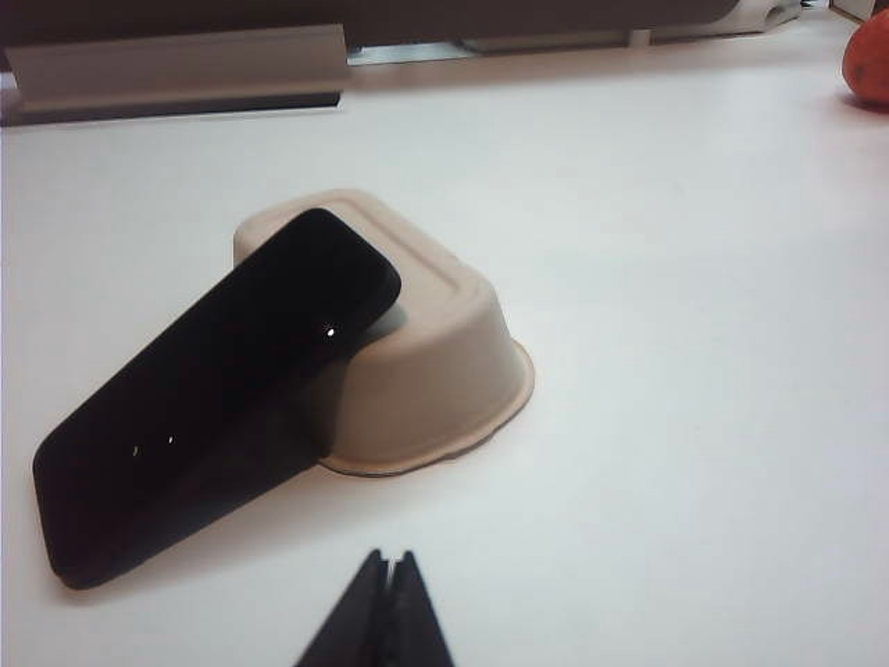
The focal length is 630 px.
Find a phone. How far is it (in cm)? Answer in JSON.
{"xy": [192, 431], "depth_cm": 23.4}
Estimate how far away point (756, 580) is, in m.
0.211
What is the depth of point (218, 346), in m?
0.253
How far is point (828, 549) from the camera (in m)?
0.218
